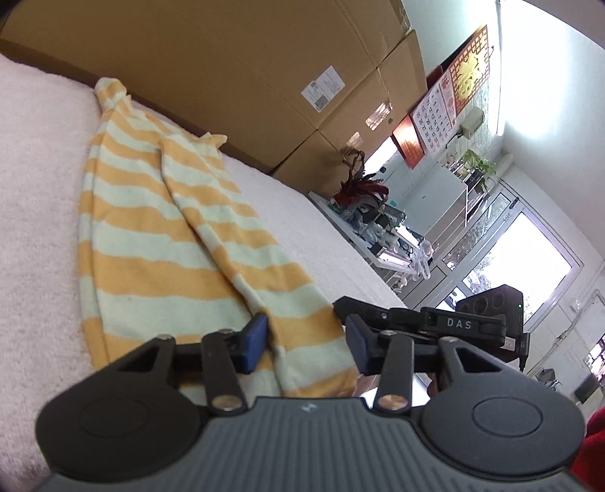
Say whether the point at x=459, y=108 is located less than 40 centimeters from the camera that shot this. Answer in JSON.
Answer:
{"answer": false}
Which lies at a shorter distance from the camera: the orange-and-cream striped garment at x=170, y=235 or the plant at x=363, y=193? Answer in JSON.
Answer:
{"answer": "orange-and-cream striped garment"}
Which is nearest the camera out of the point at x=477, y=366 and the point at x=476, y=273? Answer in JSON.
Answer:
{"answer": "point at x=477, y=366"}
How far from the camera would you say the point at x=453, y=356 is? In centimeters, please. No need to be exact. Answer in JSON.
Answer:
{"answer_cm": 8}
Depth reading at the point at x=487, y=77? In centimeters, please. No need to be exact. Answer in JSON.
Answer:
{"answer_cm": 93}
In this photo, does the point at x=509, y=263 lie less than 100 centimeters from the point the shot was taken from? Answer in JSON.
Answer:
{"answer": false}
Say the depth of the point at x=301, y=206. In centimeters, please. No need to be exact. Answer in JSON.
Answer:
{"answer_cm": 57}
